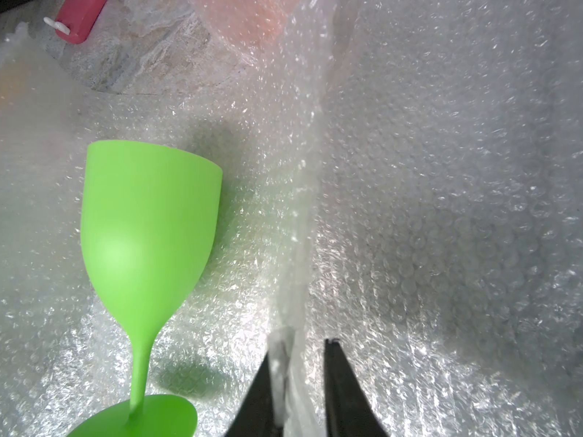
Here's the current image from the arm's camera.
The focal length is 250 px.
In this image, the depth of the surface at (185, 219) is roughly 15cm.
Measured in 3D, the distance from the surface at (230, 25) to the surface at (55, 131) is 22cm.
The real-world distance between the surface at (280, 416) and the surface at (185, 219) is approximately 11cm.
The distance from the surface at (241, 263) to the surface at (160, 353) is 10cm.
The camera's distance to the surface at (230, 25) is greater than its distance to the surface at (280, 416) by 15cm.
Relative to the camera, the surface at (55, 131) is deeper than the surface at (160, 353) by 7cm.
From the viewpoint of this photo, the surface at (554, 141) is 15cm away.
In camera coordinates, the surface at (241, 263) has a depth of 19cm.
